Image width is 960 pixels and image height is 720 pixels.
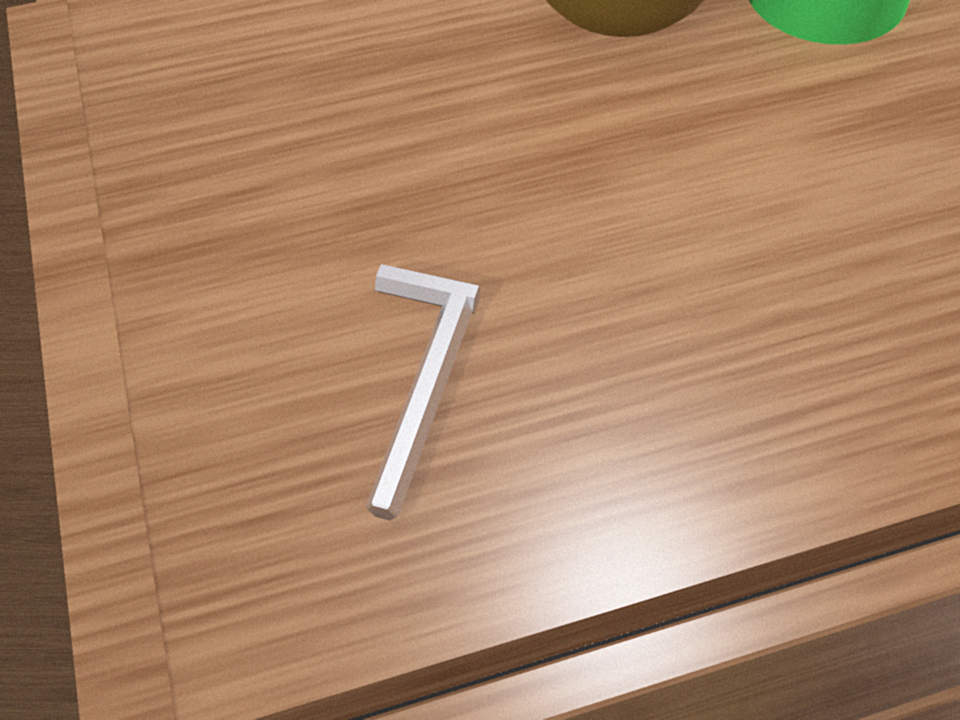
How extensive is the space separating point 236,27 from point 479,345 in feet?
0.423

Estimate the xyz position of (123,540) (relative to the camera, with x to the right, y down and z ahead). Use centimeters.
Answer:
(-7.2, 3.6, 22.1)

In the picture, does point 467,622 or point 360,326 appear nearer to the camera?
point 467,622

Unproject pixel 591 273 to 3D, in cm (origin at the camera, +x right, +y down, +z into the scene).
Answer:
(2.6, -2.0, 25.9)

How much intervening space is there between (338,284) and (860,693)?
173mm

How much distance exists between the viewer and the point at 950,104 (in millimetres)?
289

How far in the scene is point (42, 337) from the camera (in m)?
0.249

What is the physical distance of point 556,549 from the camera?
0.220 metres

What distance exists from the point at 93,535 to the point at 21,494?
4.547 feet

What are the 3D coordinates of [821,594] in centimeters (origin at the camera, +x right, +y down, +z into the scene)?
(7.3, 5.0, 23.3)

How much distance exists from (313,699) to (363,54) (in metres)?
0.177

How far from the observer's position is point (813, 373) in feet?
0.795

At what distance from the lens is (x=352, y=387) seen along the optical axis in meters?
0.242

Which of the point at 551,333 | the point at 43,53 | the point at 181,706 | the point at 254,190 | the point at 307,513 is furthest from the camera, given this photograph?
the point at 43,53

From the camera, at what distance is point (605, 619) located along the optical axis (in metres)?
0.216

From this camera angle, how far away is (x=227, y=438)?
0.770ft

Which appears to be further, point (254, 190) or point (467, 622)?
point (254, 190)

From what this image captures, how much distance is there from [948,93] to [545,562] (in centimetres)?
17.3

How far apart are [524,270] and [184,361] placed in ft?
0.265

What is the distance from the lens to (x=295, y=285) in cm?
25.8

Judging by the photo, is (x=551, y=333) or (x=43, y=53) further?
(x=43, y=53)

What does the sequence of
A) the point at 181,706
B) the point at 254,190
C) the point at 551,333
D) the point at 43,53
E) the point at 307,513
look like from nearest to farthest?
the point at 181,706 → the point at 307,513 → the point at 551,333 → the point at 254,190 → the point at 43,53

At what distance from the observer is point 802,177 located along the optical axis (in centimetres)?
27.5
